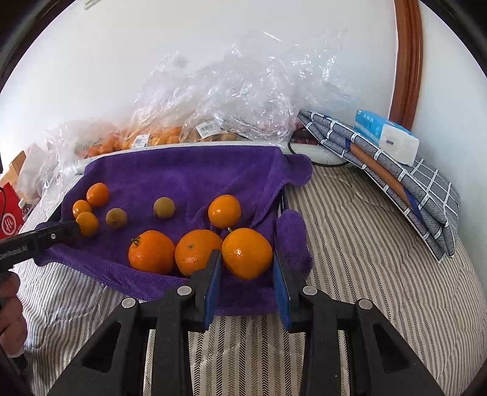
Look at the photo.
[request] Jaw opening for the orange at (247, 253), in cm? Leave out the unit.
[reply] 2.9
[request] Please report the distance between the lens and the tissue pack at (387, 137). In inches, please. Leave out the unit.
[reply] 9.0
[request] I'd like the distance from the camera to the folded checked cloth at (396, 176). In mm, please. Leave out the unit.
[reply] 175
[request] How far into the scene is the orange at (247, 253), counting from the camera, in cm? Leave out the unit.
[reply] 10.7
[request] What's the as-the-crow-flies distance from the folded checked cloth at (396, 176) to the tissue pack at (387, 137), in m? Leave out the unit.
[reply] 0.105
